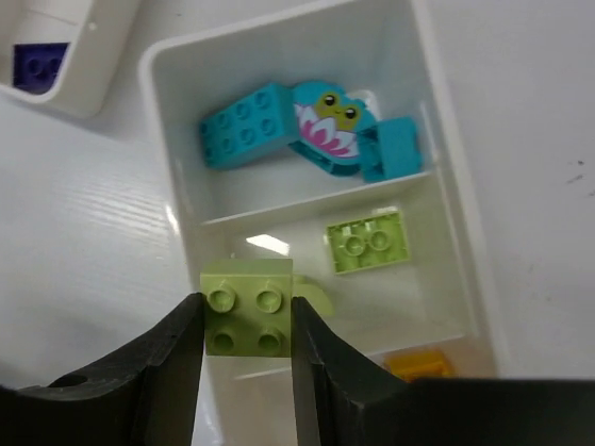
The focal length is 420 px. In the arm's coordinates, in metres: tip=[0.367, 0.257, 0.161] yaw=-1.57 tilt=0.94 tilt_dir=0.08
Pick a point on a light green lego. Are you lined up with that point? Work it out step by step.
Light green lego: pixel (247, 303)
Spot straight below the gripper: (247, 306)
Offset right in the picture: about 0.001 m
Offset up in the picture: about 0.001 m
Picture right, in the arm's axes = (cos(yaw), sin(yaw)) = (cos(-1.57), sin(-1.57)) = (0.001, -1.000)
Picture up, in the arm's axes = (-sin(yaw), cos(yaw)) = (1.000, 0.001)
Move = offset right * picture right + offset up * picture up = 0.001 * (0.001, -1.000) + 0.001 * (1.000, 0.001) = (0.001, -0.001) m
New position = tip + move = (0.367, 0.257) + (0.001, -0.001) = (0.368, 0.256) m
Length of the move = sqrt(0.001^2 + (-0.001)^2) = 0.001 m
Lined up (within 0.02 m)? 0.001 < 0.02, so yes
